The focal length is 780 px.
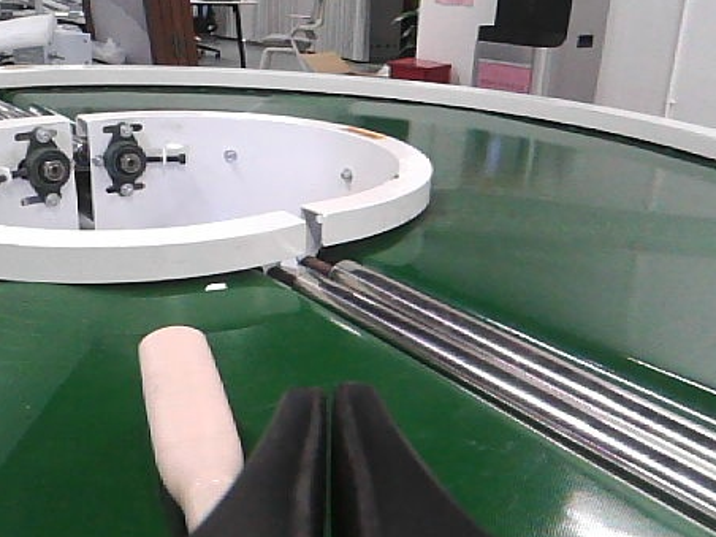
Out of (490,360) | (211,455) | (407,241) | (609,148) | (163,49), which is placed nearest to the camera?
(211,455)

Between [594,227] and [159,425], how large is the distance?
24.54 inches

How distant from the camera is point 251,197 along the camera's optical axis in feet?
3.860

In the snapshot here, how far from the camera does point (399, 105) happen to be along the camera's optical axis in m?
1.589

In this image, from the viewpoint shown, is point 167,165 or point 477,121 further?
point 477,121

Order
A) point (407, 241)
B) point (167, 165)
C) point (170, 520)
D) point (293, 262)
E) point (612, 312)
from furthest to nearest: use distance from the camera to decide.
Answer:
1. point (167, 165)
2. point (407, 241)
3. point (293, 262)
4. point (612, 312)
5. point (170, 520)

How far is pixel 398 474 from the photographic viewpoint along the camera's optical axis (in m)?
0.094

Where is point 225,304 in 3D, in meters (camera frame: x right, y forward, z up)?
(-0.104, 0.615, -0.029)

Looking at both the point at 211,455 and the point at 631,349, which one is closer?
the point at 211,455

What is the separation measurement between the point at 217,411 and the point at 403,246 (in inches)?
17.58

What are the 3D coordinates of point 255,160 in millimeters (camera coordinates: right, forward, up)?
(-154, 1168, 163)

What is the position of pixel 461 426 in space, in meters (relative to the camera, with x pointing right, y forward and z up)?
(0.062, 0.473, -0.095)

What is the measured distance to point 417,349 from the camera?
1.853ft

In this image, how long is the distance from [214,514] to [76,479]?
350 millimetres

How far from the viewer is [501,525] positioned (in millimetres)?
394

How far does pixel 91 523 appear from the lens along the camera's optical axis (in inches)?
14.68

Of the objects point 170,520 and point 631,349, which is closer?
point 170,520

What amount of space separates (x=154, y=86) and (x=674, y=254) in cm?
122.7

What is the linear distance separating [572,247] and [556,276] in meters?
0.089

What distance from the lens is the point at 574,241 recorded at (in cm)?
82.0

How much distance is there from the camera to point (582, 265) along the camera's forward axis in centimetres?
75.1

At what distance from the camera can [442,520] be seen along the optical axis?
0.279ft

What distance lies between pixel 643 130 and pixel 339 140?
1.782ft
